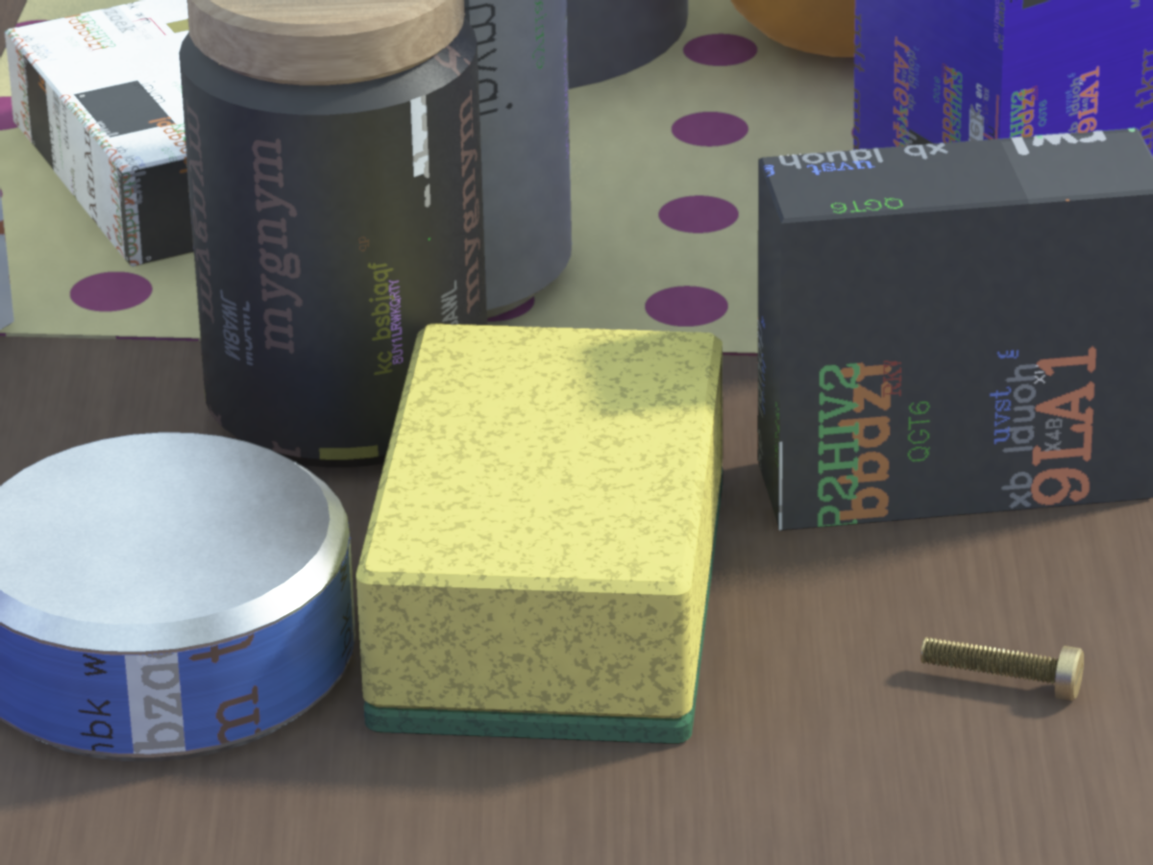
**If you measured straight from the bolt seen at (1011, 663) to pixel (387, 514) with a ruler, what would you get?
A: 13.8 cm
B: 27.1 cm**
A

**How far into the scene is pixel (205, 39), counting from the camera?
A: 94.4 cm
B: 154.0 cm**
A

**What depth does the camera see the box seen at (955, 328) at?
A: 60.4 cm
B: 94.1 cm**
B

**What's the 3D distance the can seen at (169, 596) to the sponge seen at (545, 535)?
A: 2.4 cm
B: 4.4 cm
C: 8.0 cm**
C

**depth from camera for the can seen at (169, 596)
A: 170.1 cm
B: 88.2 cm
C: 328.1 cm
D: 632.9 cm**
B

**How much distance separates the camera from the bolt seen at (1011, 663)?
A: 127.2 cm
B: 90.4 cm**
B

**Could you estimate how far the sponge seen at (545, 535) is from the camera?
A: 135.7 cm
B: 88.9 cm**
B

